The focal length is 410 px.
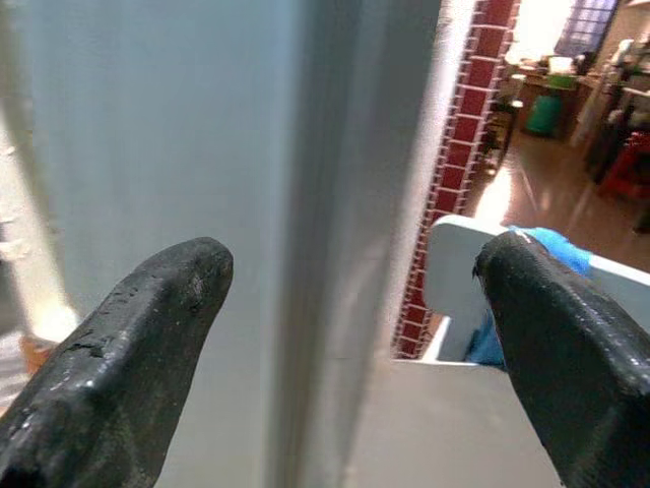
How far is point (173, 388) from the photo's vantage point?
0.235ft

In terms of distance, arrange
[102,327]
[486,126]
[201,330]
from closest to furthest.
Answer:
[102,327] < [201,330] < [486,126]

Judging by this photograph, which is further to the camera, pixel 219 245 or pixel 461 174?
pixel 461 174

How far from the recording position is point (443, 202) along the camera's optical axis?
816 millimetres

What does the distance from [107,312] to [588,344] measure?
0.251 feet

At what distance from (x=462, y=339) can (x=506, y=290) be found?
63.9 centimetres

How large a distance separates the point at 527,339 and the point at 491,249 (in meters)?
0.024

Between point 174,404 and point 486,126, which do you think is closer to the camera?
point 174,404

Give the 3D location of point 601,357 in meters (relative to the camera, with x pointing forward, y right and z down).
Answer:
(0.061, 0.042, 0.018)

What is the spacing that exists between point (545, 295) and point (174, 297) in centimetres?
6.8

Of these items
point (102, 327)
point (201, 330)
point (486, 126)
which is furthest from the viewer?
point (486, 126)

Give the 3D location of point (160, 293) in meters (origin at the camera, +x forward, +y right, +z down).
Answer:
(0.071, -0.028, 0.009)

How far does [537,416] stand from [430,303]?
62.9cm

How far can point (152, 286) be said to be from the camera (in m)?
0.071

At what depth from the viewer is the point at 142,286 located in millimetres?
71

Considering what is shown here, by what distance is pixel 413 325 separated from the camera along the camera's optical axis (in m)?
0.926

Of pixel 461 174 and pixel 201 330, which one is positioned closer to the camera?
pixel 201 330

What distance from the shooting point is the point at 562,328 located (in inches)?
2.75

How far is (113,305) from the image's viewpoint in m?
0.066

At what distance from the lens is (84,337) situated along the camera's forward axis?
6.1cm

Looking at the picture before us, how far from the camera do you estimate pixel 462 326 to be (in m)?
0.668

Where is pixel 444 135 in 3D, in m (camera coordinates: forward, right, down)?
(0.774, 0.232, -0.201)
